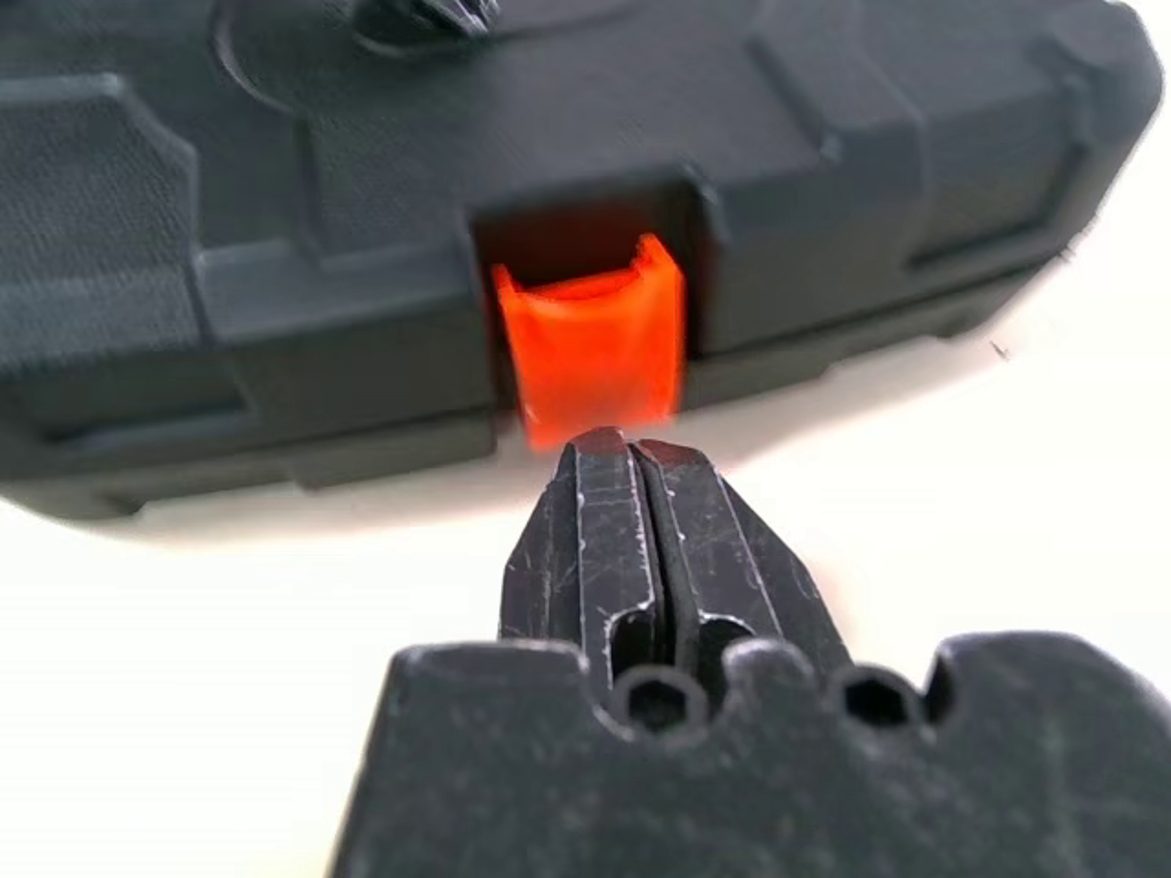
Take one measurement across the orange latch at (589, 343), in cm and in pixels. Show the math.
Actual size ≈ 2.8 cm
Opposite edges: (514, 360), (684, 323)
Size in the image = √((684 − 514)² + (360 − 323)²) = 174 px
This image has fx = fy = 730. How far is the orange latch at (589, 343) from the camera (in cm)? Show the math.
Depth = focal length × actual size ÷ size in the image = 730 × 2.8 ÷ 174 = 11.7 cm
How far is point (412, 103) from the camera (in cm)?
10.7
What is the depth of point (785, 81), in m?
0.11
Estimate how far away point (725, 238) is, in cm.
10.1
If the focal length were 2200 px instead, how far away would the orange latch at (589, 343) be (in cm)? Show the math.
Depth = focal length × actual size ÷ size in the image = 2200 × 2.8 ÷ 174 = 35.4 cm
